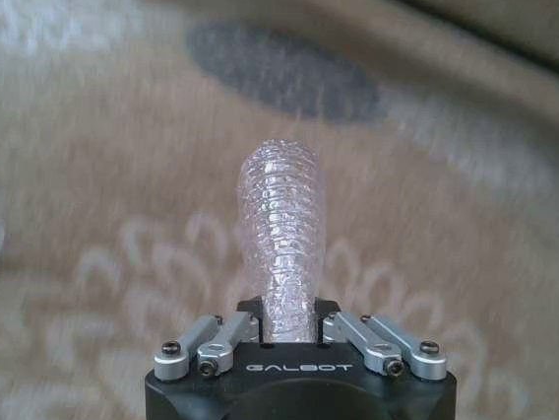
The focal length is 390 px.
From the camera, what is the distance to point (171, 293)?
1.057ft

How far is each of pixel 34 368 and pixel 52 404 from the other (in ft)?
0.096

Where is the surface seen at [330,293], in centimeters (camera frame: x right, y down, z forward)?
(4.8, 8.0, 36.8)

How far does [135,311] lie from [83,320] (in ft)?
0.125

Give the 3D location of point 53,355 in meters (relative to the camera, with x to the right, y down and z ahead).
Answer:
(-0.157, 0.101, 0.258)

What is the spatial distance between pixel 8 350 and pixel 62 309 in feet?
0.141

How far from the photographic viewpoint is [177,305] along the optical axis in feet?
1.035

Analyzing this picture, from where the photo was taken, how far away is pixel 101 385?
25.4 cm

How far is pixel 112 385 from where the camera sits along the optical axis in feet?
0.839

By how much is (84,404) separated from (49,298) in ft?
0.290

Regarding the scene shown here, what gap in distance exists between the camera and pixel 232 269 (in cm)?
35.9

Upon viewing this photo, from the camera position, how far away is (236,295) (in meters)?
0.342

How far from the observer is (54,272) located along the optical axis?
302mm

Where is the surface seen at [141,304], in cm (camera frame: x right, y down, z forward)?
(-11.2, 7.6, 30.7)

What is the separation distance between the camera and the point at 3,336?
255 mm

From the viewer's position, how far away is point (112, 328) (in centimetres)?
28.4
